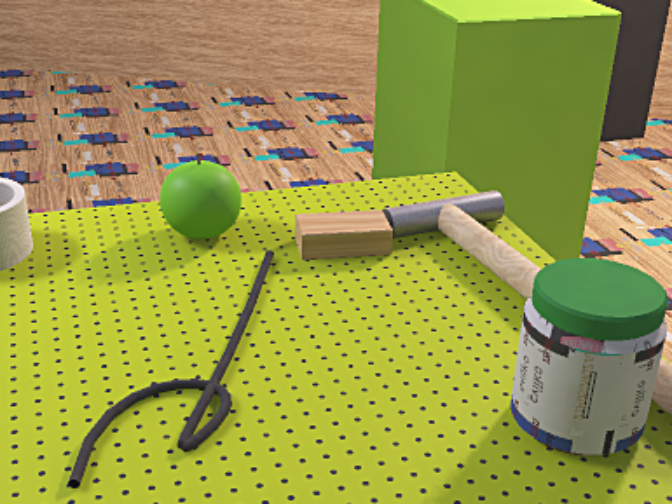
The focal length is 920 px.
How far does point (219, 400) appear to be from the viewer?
0.577m

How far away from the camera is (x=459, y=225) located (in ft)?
2.521

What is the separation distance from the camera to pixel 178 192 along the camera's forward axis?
0.750 metres

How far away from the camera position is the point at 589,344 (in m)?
0.499

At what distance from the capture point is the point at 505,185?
6.265ft

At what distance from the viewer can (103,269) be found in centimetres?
73.2

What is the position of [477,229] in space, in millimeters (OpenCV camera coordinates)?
(116, -18, 755)

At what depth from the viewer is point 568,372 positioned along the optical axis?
20.01 inches

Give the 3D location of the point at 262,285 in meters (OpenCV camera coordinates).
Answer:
(-0.056, 0.026, 0.709)

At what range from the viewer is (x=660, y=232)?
2434mm

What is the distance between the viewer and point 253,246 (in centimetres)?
77.4
